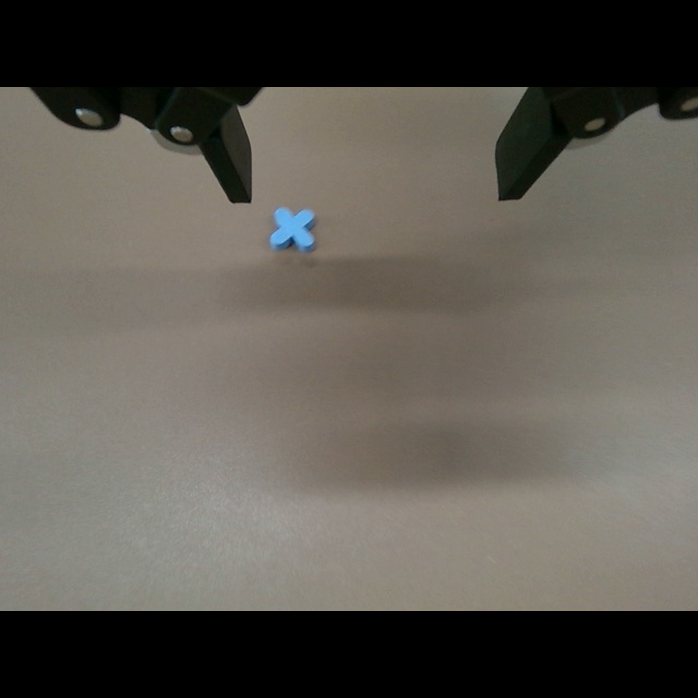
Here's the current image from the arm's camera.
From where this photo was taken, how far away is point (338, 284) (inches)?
Roughly 9.5 inches.
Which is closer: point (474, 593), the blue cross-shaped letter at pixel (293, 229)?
Point (474, 593).
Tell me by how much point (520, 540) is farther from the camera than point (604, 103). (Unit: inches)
Roughly 4.3 inches.
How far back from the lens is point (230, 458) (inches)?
Roughly 8.2 inches.
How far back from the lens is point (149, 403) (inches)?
Roughly 8.4 inches.
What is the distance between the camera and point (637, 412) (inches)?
Roughly 9.0 inches.
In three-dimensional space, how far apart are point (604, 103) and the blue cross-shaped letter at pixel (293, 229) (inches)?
Roughly 6.8 inches.
